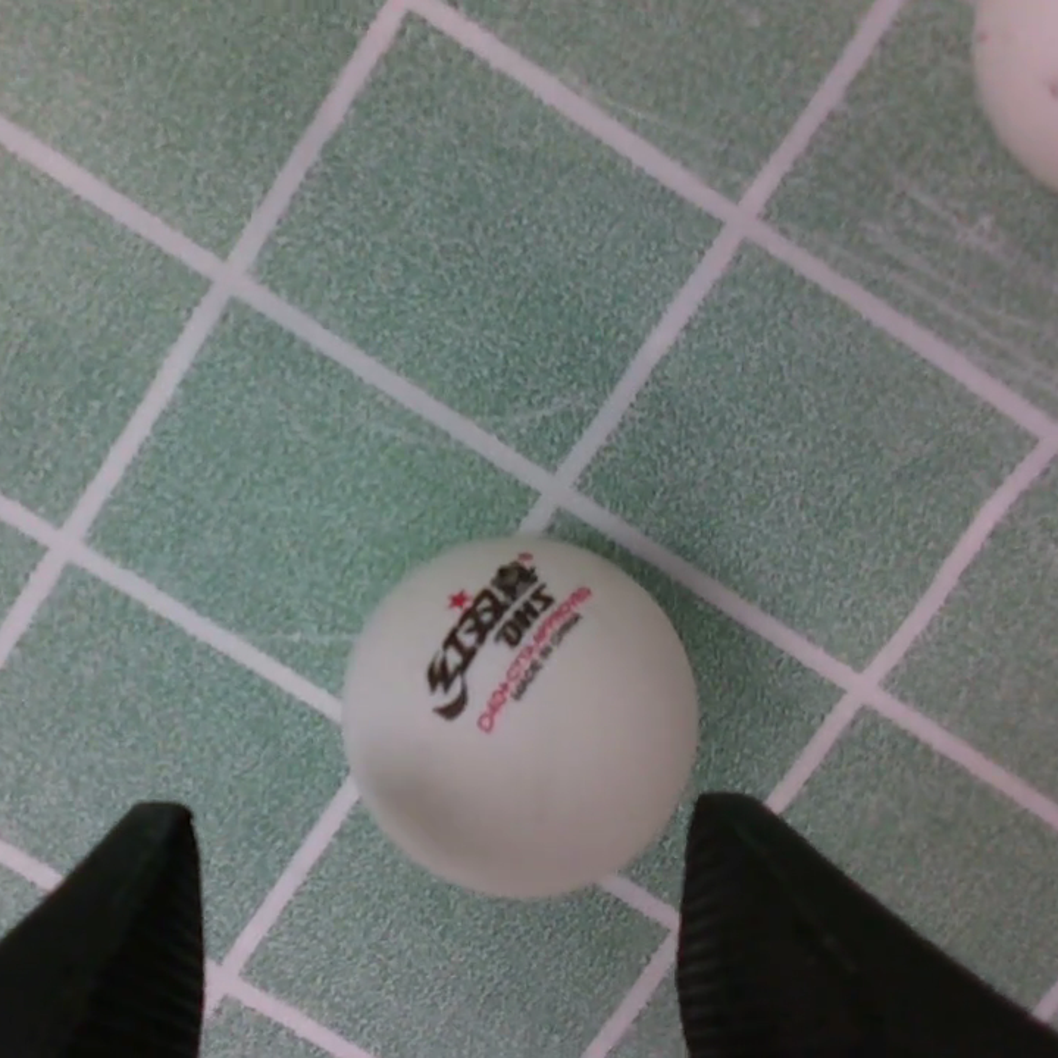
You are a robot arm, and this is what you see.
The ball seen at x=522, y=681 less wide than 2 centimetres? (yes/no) No.
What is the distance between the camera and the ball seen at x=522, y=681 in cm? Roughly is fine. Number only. 14
